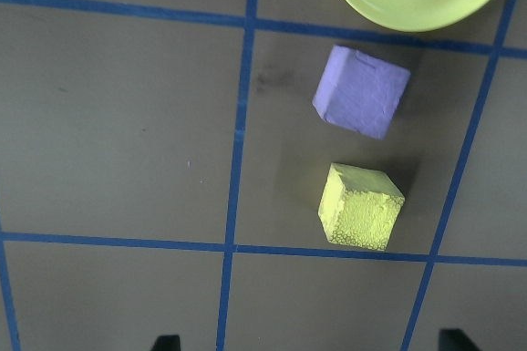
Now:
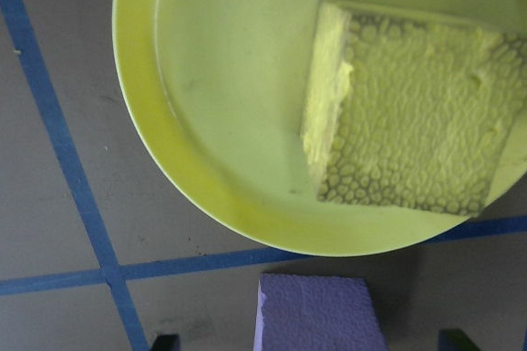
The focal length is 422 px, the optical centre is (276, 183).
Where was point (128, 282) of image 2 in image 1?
[256, 30]
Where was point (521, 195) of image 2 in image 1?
[481, 29]
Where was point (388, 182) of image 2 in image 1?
out of view
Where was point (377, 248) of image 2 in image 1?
[408, 27]
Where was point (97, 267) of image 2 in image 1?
[243, 15]
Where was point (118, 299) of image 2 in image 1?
[246, 42]
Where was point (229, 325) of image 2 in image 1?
[304, 80]
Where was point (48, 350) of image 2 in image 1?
[187, 72]
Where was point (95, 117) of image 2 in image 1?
out of view
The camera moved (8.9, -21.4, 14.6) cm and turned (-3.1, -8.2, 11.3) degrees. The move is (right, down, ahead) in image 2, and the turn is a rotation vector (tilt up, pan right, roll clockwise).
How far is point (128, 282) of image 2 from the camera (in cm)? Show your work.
Same point in image 1: (256, 30)
Lens distortion: small
With the camera's turn undone = (256, 30) rotated by (3.1, 8.2, -11.3) degrees = (284, 5)
Parallax in y = 5 - 282 = -277 px
Pixels from centre = 5 - 183 = -178 px
Depth = (focal length * move down - pixels from centre * move ahead) / parallax = (422 * (-21.4) - (-178) * 14.6) / (-277) = (-9030.8 - (-2598.8)) / (-277) = -6432 / (-277) = 23.2 cm
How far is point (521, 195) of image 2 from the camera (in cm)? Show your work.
Same point in image 1: (481, 29)
Lens distortion: small
With the camera's turn undone = (481, 29) rotated by (3.1, 8.2, -11.3) degrees = (526, -59)
Parallax in y = -59 - 195 = -254 px
Pixels from centre = -59 - 183 = -242 px
Depth = (focal length * move down - pixels from centre * move ahead) / parallax = (422 * (-21.4) - (-242) * 14.6) / (-254) = (-9030.8 - (-3533.2)) / (-254) = -5497.6 / (-254) = 21.6 cm
